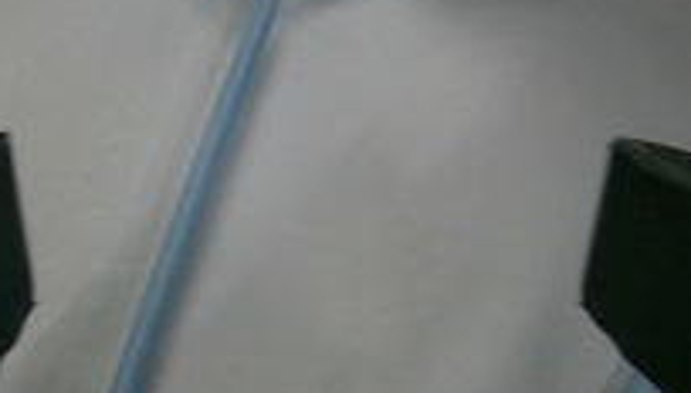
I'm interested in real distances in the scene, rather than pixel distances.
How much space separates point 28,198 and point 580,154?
109 millimetres

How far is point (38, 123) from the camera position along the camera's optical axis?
132 mm

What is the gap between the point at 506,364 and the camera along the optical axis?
0.134 metres

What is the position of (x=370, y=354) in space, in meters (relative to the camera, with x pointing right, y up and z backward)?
(0.004, -0.028, -0.129)

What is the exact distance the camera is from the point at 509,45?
164 millimetres

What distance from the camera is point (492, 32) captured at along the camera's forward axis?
0.541ft

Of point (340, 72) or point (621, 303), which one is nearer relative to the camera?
point (621, 303)

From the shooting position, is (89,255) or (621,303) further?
(89,255)

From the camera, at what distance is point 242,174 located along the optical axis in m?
0.137

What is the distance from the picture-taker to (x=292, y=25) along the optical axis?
6.07 inches

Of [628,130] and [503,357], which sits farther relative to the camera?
[628,130]

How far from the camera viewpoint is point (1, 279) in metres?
0.087

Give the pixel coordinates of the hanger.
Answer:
[191, 204]

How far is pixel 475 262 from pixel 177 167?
0.059m

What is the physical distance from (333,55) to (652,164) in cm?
7.6

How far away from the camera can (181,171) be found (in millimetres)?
135

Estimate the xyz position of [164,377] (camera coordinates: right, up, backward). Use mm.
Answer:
(-30, -30, -119)

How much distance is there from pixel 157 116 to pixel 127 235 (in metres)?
0.025
